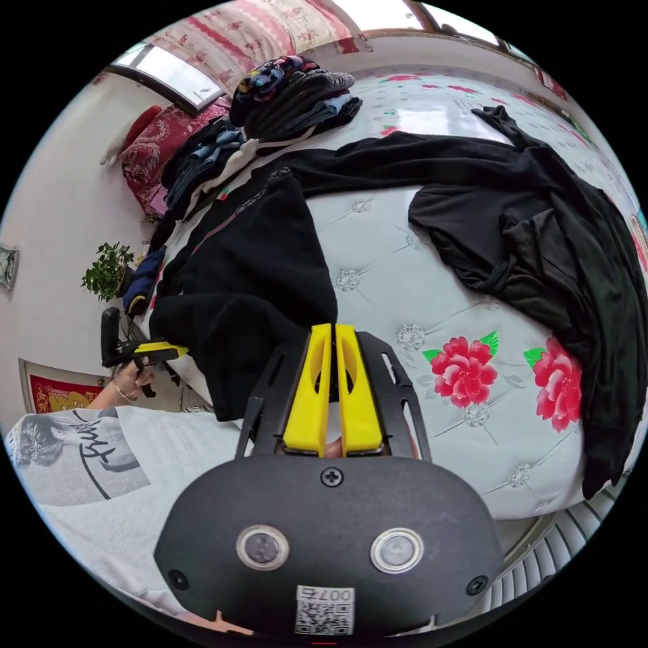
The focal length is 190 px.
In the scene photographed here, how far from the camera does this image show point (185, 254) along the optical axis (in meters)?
0.547

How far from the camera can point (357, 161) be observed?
0.277 metres

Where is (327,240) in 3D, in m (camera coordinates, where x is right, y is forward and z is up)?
(0.004, 0.305, 0.155)

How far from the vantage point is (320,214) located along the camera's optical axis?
1.061ft

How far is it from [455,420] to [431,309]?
0.469ft

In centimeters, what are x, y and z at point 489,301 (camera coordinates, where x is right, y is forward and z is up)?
(21.4, 18.9, 3.8)

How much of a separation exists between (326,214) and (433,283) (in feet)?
0.754

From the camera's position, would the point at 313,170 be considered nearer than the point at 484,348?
No

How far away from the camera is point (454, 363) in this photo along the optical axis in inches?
7.79

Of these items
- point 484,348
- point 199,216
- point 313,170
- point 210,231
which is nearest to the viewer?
point 484,348

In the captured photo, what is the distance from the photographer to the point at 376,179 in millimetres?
279

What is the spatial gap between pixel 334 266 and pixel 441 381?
22.3 cm

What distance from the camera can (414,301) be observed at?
0.758 feet

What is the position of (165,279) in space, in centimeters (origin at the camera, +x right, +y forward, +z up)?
(-62.3, 56.7, 20.1)

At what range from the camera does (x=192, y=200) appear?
62.7cm

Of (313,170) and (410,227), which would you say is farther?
(313,170)

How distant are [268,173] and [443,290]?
1.836 feet

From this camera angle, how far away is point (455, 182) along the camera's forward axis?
218 mm

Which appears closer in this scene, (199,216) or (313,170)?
(313,170)

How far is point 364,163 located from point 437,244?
0.225 meters

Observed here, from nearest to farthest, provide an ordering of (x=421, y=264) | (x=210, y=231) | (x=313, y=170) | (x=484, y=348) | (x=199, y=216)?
(x=484, y=348) → (x=421, y=264) → (x=313, y=170) → (x=210, y=231) → (x=199, y=216)

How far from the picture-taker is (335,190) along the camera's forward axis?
0.321m

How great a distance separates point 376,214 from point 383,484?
1.119ft
